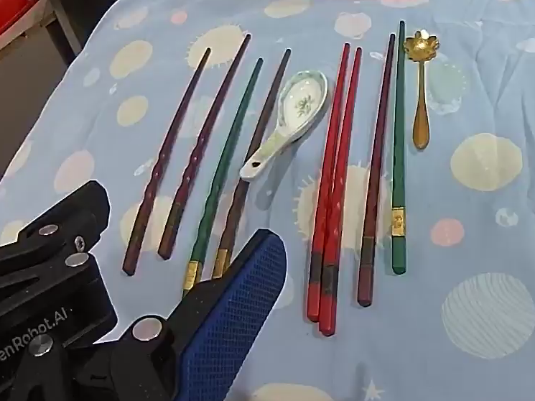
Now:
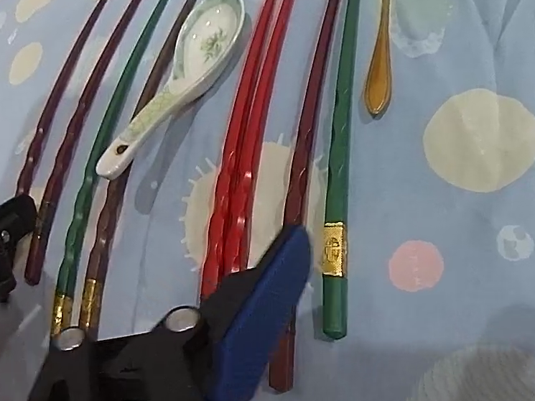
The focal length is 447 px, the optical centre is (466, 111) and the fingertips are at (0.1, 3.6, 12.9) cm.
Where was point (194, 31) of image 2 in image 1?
[289, 96]
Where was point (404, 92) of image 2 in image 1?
[437, 135]
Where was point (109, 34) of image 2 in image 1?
[214, 95]
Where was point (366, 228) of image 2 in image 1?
[417, 212]
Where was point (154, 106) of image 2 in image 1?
[271, 143]
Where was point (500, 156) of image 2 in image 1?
[498, 171]
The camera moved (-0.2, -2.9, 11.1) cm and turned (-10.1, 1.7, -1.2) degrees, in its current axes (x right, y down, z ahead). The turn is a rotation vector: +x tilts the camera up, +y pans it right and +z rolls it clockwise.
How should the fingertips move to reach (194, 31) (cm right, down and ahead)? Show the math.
Match in image 1: (289, 96)
Lens distortion: too large to triangulate
Depth ≈ 19.7 cm
Right of the camera ≈ -14.1 cm
Down from the camera ≈ -4.1 cm
Offset = (right, down, depth) − fingertips = (-14.1, -4.1, 19.7) − (0.1, 3.6, 12.9) = (-14.2, -7.7, 6.8) cm
Between the fingers? no
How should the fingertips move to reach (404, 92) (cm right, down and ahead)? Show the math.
Match in image 1: (437, 135)
Lens distortion: small
Corrected for the turn = (437, 135) rotated by (10.1, -1.7, 1.2) degrees = (424, 55)
Disparity in y = 55 − 92 = -37 px
Pixels from centre = 55 − 111 = -56 px
Depth = (focal length × move down − pixels from centre × move ahead) ÷ disparity = (447 × (-2.9) − (-56) × 11.1) ÷ (-37) = (-1296.3 − (-621.6)) ÷ (-37) = -674.7 ÷ (-37) = 18.2 cm
Right of the camera = (x − centre x) × depth ÷ focal length = (404 − 466) × 18.2 ÷ 447 = -2.5 cm
Down from the camera = (y − centre y) × depth ÷ focal length = (92 − 111) × 18.2 ÷ 447 = -0.8 cm
Offset = (right, down, depth) − fingertips = (-2.5, -0.8, 18.2) − (0.1, 3.6, 12.9) = (-2.6, -4.4, 5.3) cm
Between the fingers? no
